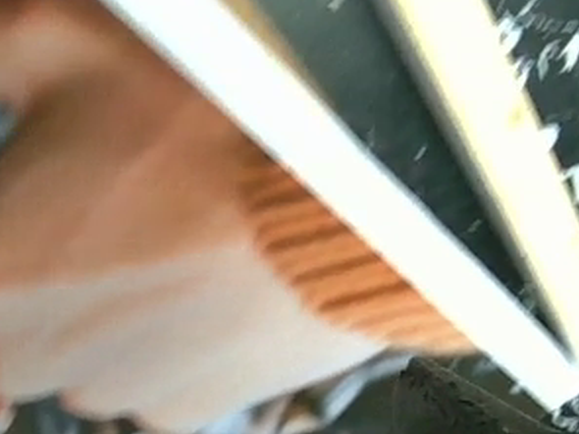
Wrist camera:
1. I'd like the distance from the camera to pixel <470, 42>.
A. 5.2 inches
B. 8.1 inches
B
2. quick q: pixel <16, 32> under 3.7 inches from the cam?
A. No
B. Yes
A
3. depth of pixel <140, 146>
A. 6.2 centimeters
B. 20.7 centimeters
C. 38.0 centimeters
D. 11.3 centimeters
B
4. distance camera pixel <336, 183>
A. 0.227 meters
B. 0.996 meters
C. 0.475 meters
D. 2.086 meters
A
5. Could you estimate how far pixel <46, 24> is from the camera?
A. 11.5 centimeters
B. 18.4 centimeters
B
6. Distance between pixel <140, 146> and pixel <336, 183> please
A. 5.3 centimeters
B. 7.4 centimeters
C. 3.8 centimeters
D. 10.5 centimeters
A
